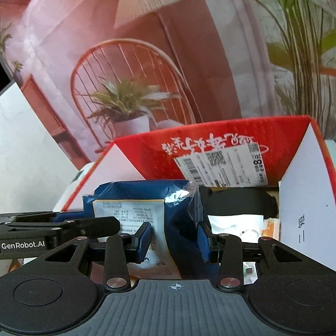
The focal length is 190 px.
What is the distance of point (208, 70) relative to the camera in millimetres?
418

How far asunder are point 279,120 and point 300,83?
265 mm

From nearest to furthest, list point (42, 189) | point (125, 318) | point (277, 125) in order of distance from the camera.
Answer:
1. point (125, 318)
2. point (277, 125)
3. point (42, 189)

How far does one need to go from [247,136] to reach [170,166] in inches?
5.57

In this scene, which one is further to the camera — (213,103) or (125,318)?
(213,103)

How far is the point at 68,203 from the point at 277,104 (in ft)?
1.612

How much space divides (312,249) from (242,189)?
0.568 feet

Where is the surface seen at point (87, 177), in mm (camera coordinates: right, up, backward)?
(-128, -14, -287)

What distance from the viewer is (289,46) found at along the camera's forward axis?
0.294 metres

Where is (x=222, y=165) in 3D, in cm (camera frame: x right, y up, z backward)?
(8.2, 0.5, -28.2)

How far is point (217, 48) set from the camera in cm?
37.1

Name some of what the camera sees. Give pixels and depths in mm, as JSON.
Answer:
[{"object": "red box", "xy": [234, 139], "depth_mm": 244}, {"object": "white packet", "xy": [237, 224], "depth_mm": 229}]

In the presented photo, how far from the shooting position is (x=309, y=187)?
0.528 ft

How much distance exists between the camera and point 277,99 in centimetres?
39.7

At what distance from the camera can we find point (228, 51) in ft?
1.198

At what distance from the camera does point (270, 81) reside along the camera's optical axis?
1.232ft

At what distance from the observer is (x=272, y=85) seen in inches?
14.98

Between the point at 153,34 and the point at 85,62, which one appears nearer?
the point at 153,34
